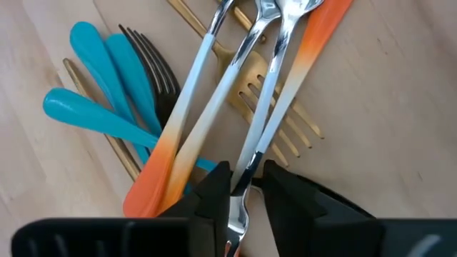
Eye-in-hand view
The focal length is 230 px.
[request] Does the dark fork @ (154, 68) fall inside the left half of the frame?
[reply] yes
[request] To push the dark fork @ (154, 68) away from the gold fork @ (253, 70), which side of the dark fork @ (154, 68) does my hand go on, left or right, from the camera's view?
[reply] right
